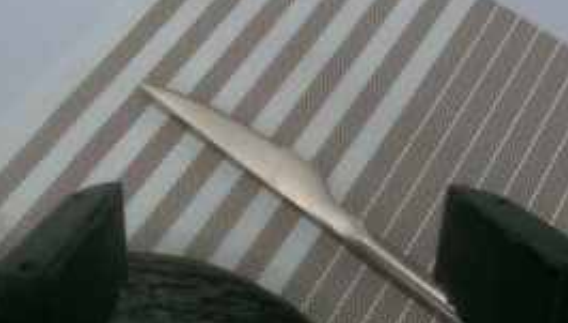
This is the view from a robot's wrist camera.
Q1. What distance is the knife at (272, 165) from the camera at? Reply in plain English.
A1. The picture puts the knife at (272, 165) at a depth of 22.3 cm.

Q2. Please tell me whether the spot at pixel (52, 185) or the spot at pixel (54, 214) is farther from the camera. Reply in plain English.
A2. Ranking the spot at pixel (52, 185) and the spot at pixel (54, 214) by depth, the farther comes out as the spot at pixel (52, 185).

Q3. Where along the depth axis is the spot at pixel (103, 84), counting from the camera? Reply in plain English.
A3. The camera depth at the spot at pixel (103, 84) is 22.4 cm.

